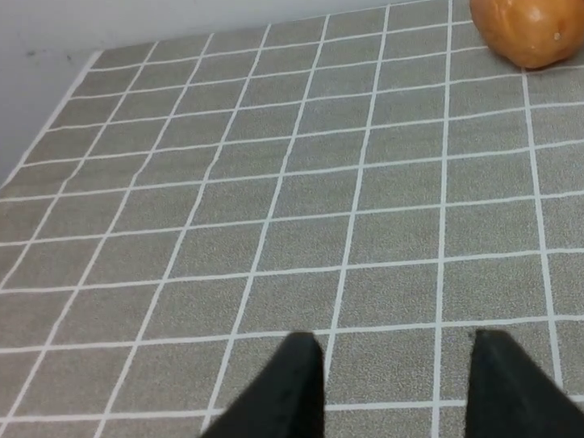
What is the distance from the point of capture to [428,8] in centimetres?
50.5

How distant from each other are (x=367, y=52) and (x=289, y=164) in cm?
11.9

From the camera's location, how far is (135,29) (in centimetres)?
56.8

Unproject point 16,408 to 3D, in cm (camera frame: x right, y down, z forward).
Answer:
(-11.6, 8.0, 32.9)

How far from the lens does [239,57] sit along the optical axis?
0.517m

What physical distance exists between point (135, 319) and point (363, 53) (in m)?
0.236

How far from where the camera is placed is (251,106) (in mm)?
466

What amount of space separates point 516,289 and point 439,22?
0.812 ft

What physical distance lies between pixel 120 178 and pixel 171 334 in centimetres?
13.6

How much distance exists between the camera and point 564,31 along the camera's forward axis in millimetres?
389

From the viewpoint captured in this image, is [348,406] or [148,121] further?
[148,121]

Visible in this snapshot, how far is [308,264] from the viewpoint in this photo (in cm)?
34.8

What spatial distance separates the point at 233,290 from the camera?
34.8cm

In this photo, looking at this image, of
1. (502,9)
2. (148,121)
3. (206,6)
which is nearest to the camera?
(502,9)

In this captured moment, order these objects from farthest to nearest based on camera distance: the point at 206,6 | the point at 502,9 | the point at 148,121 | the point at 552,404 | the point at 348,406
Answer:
the point at 206,6
the point at 148,121
the point at 502,9
the point at 348,406
the point at 552,404

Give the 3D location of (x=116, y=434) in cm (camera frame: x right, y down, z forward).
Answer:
(-6.9, 8.6, 30.5)

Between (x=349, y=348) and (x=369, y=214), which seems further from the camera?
(x=369, y=214)

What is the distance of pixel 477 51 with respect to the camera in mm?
448

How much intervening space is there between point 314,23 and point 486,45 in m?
0.137

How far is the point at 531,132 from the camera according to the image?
0.377m

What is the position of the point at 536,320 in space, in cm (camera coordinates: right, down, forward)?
(9.9, 4.2, 28.9)

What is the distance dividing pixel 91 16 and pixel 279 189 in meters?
0.259

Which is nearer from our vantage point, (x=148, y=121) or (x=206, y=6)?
(x=148, y=121)
